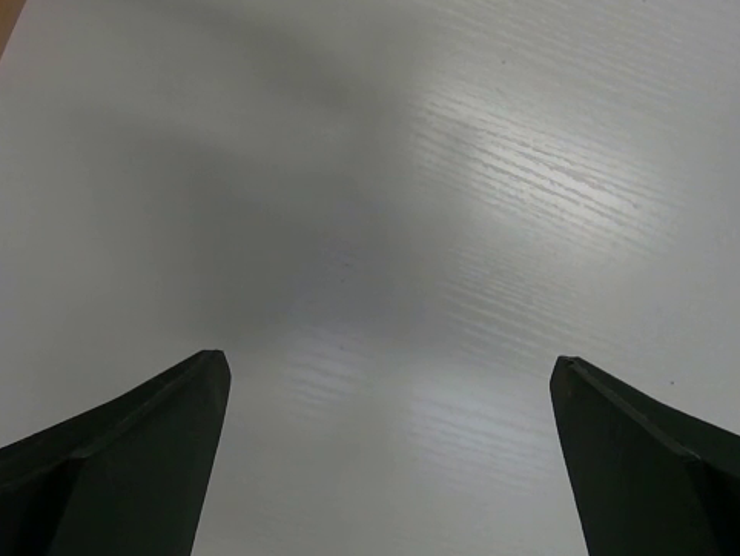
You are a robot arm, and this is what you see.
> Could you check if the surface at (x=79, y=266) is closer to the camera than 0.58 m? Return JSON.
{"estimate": true}
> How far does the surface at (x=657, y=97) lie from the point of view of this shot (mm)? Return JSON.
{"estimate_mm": 226}
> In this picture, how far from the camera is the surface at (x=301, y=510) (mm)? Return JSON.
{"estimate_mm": 278}
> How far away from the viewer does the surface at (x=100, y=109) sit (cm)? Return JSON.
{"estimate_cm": 23.2}
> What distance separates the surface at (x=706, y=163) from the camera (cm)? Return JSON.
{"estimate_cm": 23.2}
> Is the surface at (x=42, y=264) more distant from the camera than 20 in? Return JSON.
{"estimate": false}
